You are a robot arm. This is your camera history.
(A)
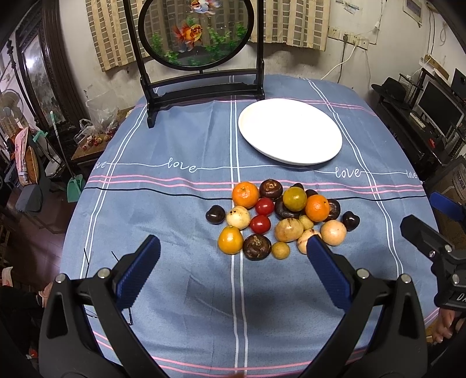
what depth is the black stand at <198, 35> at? Roughly 340 mm.
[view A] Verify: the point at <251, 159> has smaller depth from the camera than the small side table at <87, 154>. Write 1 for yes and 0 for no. 1
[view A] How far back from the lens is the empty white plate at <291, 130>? Roughly 419 mm.
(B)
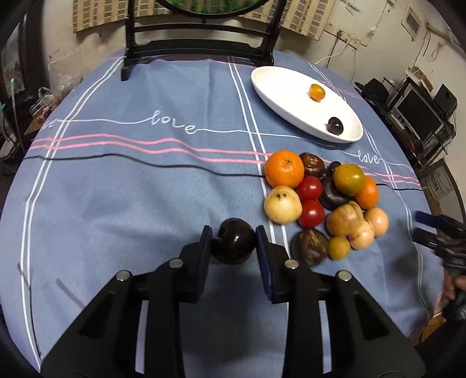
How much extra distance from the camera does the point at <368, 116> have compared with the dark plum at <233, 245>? Roughly 287 mm.
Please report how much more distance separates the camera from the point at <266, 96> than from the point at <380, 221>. Roughly 71 mm.
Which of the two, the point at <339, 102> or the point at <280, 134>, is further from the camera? The point at <339, 102>.
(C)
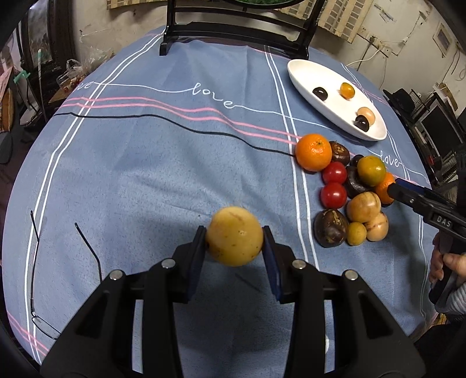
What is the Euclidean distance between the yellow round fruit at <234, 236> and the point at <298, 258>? Roughly 83 mm.
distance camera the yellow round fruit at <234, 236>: Roughly 102 mm.
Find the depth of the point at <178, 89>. Roughly 226 mm.
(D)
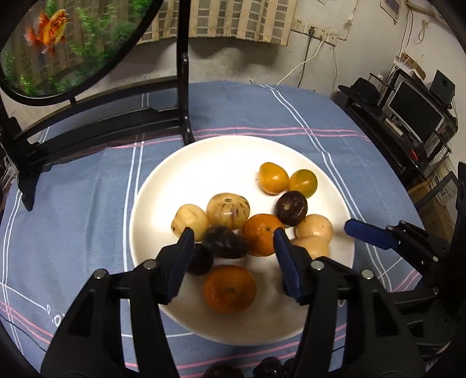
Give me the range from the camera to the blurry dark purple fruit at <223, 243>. Roughly 143 mm.
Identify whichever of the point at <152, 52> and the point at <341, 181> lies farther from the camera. The point at <152, 52>.
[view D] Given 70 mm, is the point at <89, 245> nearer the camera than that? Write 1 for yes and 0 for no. 0
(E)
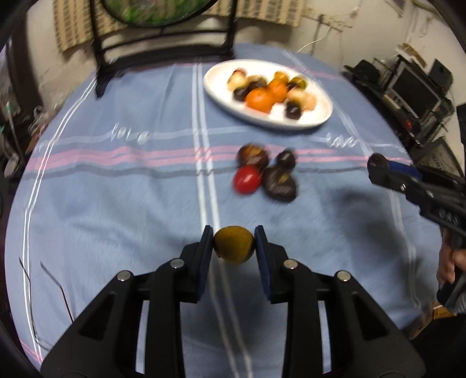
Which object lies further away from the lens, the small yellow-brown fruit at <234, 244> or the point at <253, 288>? The point at <253, 288>.
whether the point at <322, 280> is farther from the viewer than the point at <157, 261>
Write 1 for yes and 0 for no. 0
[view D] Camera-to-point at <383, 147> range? Roughly 676 mm.
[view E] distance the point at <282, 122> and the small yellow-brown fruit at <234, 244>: Roughly 195 mm.
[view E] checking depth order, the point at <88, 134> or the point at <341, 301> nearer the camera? The point at <341, 301>.
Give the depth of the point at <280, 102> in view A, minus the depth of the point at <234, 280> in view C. 329 mm.
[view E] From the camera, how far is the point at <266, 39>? Roughly 827 mm.
